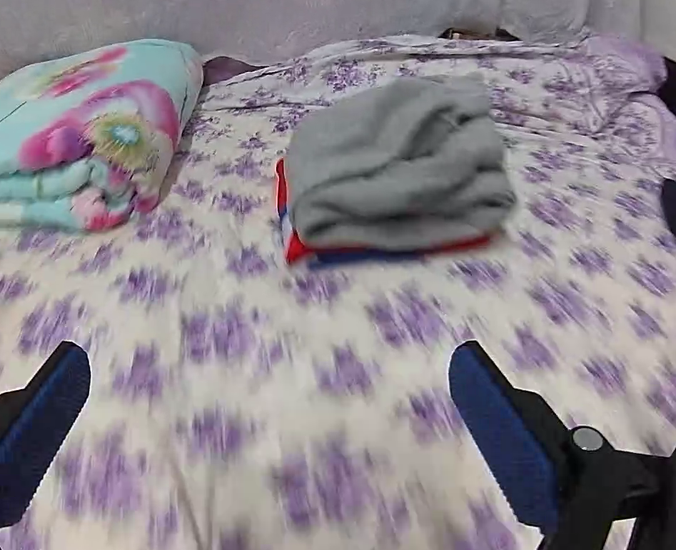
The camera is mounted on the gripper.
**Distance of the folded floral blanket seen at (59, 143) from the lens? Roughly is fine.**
About 40 centimeters.

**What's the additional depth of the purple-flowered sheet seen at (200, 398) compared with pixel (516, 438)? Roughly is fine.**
Close to 23 centimeters.

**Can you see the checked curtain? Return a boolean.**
False

